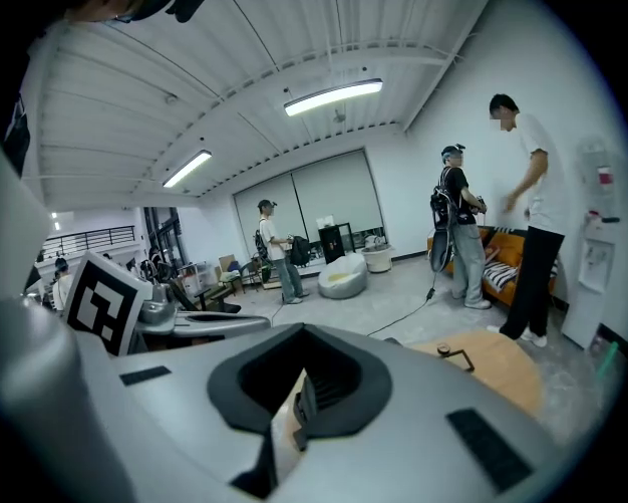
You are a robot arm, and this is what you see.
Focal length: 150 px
Distance from camera: which is greater, the surface at 364,195 or the surface at 250,249? Answer: The surface at 250,249.
Distance from camera: which is greater, the surface at 209,167 or the surface at 394,329? Answer: The surface at 209,167.
Distance from camera: which is greater, the surface at 287,200 or the surface at 267,208? Answer: The surface at 287,200.
How far from the camera would you say the surface at 409,131 is? Round it. Answer: 2.3 m.
Distance of the surface at 209,167 relative to the surface at 287,200? Round it. Answer: 1.8 m.
